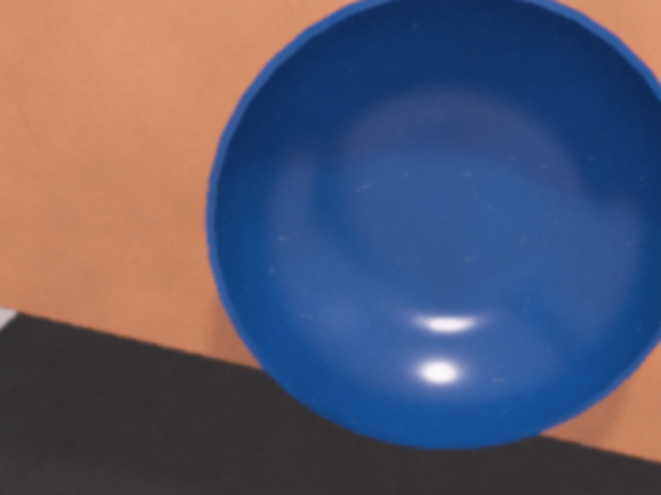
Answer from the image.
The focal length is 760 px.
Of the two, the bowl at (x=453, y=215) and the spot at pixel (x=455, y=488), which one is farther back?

the spot at pixel (x=455, y=488)

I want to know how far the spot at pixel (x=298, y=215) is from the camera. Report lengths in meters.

about 0.294 meters

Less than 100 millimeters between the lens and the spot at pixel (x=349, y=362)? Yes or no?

no

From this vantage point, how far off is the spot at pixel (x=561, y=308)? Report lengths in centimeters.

about 29.4 centimeters

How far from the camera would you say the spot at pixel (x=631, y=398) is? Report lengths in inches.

about 12.6 inches

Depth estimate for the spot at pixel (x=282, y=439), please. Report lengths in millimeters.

about 543 millimeters

